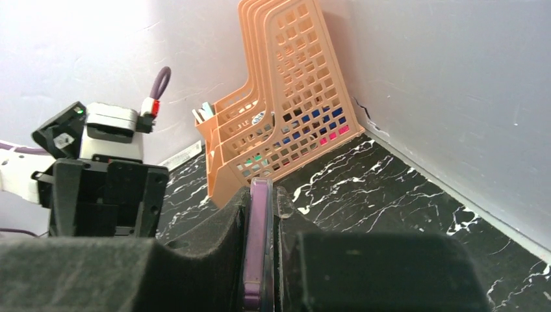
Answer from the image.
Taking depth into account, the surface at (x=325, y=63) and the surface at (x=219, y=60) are 16.0 in apart.
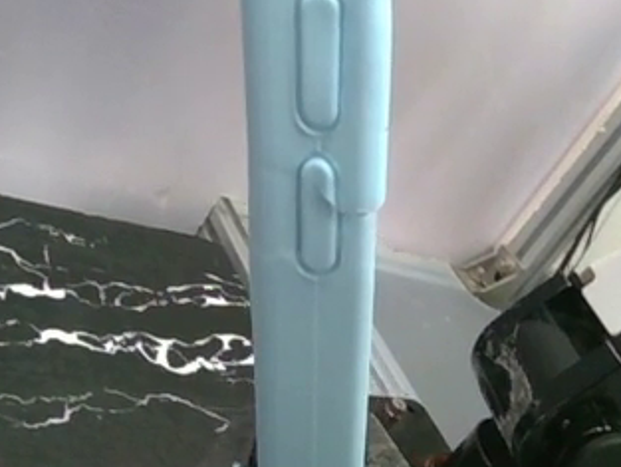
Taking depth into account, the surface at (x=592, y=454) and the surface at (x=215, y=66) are 12.7 in apart.
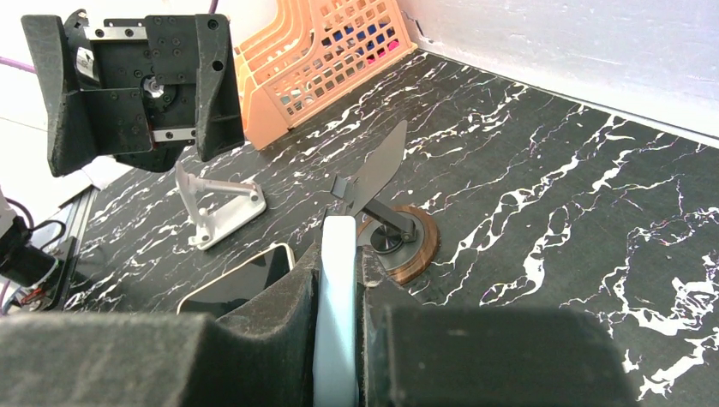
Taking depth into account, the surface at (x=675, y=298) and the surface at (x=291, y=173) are 17.5 in apart.
